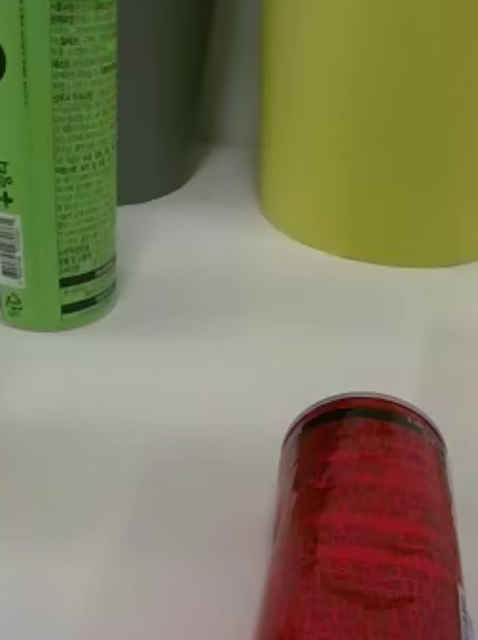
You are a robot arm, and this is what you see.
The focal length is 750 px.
* **the spot at <33, 422> range from camera:** 278 mm
* **red can position in the image:** <361, 614>
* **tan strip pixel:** not in frame
* **the spot at <336, 192> or the spot at <370, 422> farther away:** the spot at <336, 192>
